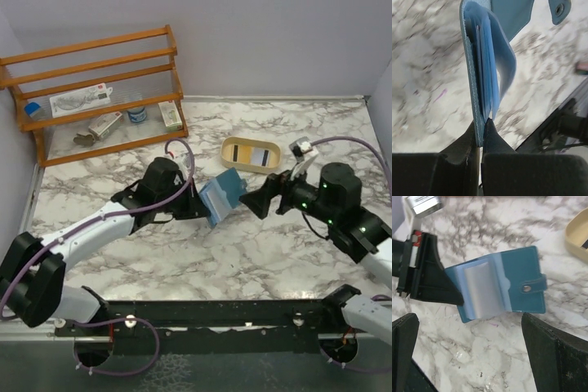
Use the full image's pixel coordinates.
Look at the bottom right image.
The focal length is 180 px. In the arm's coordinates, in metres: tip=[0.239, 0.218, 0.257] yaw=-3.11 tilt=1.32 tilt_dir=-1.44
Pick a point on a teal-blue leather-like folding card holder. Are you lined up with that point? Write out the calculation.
Teal-blue leather-like folding card holder: pixel (518, 282)
Where the gripper would land if lowered vertically: (520, 351)
Offset right in the image: about 0.028 m
Offset up in the image: about 0.085 m
Image right, in the arm's axes = (cos(yaw), sin(yaw)) = (cos(-3.11), sin(-3.11)) = (-1.000, -0.032)
Image up, in the arm's axes = (-sin(yaw), cos(yaw)) = (0.032, -1.000)
Move = offset right * image right + offset up * image up = 0.028 * (-1.000, -0.032) + 0.085 * (0.032, -1.000) = (-0.025, -0.086) m
New position = tip + move = (0.239, 0.218) + (-0.025, -0.086) = (0.214, 0.132) m
Distance to move = sqrt((-0.025)^2 + (-0.086)^2) = 0.090 m
Lined up (within 0.02 m)? 0.090 >= 0.02, so no
